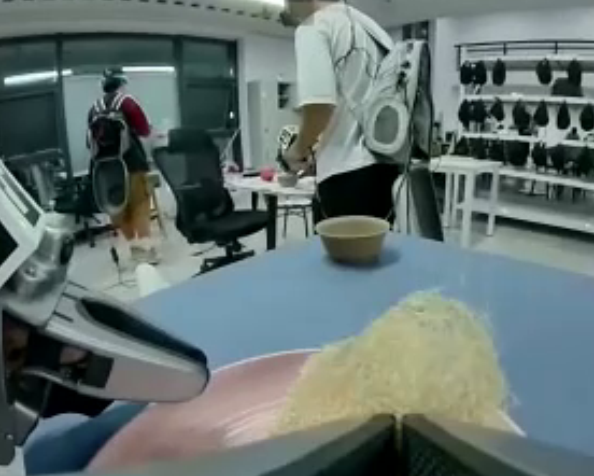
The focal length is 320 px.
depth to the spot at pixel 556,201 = 280 centimeters.
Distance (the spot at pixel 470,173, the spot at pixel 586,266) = 121 centimeters.
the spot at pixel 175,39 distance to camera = 439 centimeters.
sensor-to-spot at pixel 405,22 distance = 379 centimeters.
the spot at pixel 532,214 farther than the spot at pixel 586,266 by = 80 centimeters.
